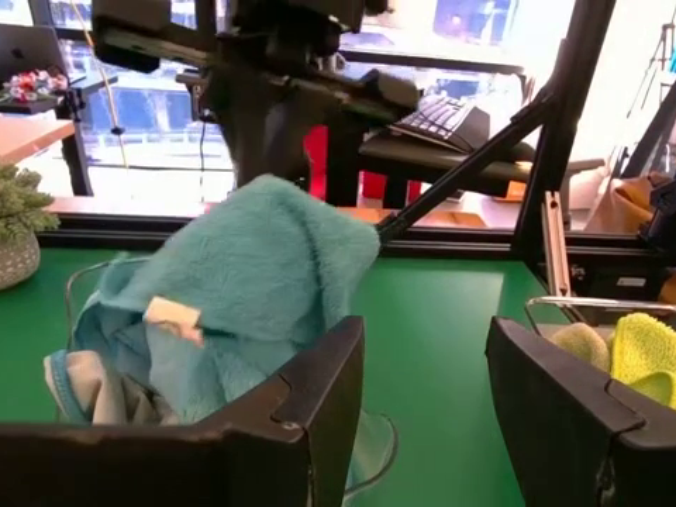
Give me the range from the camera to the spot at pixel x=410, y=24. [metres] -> 2.899 metres
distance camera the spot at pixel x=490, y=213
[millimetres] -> 822 millimetres
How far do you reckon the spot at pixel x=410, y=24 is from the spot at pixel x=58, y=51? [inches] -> 78.2 inches
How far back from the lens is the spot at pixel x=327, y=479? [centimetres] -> 7.1 centimetres
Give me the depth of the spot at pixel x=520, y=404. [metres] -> 0.081 metres
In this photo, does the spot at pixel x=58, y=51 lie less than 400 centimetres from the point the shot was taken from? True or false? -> true
